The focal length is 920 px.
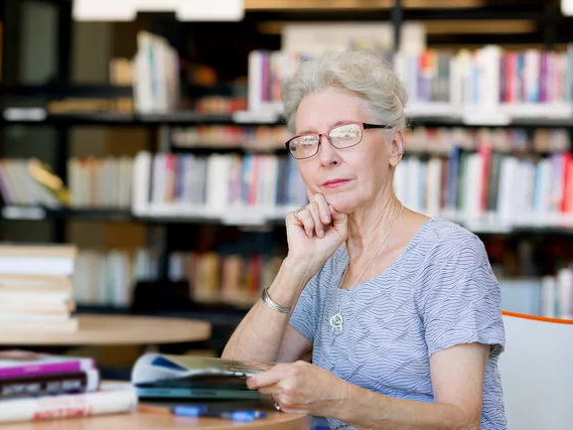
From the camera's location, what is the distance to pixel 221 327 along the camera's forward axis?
460 cm

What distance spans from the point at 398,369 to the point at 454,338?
15 cm

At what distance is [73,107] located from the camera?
20.3 feet

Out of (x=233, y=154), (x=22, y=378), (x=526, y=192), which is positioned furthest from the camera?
(x=233, y=154)

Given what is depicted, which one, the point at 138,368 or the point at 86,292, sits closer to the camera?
the point at 138,368

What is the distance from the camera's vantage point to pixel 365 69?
1.77m

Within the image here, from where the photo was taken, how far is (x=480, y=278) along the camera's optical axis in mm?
1614

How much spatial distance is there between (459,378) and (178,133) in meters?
5.20

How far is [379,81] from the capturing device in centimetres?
176

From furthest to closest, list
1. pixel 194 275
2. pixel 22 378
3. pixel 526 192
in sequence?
pixel 194 275, pixel 526 192, pixel 22 378

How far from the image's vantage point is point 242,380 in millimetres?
1319

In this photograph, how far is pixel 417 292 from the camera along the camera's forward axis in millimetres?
1657

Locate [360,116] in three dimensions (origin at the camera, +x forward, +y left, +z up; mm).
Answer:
(1760, -141, 189)

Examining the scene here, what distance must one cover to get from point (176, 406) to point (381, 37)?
5.41 m

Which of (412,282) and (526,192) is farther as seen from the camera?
(526,192)

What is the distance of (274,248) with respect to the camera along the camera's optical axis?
5.71 meters

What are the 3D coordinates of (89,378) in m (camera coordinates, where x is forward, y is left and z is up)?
(1.34, 0.29, -0.24)

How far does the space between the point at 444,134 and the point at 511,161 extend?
6.14 ft

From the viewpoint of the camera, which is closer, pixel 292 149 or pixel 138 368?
pixel 138 368

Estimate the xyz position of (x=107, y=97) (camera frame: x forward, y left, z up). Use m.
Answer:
(5.02, 0.98, 0.64)

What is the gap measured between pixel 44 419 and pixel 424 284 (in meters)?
0.72

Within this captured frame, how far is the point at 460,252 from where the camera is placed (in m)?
1.65

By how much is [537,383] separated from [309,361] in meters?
0.51
